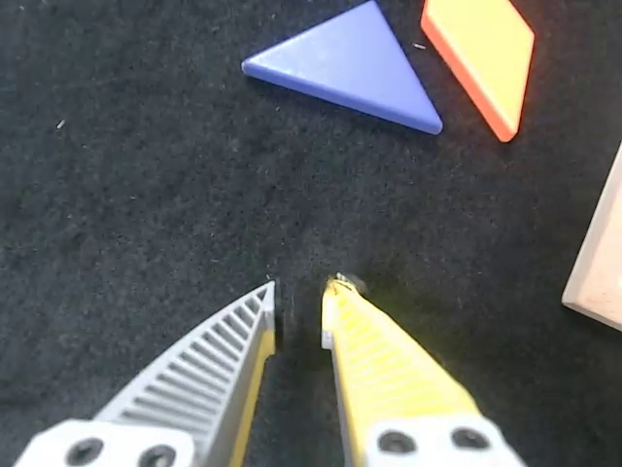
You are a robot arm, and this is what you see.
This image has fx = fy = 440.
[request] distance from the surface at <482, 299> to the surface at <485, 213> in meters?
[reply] ~0.026m
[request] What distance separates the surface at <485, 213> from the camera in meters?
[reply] ~0.138m
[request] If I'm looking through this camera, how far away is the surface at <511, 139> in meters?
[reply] ~0.141m
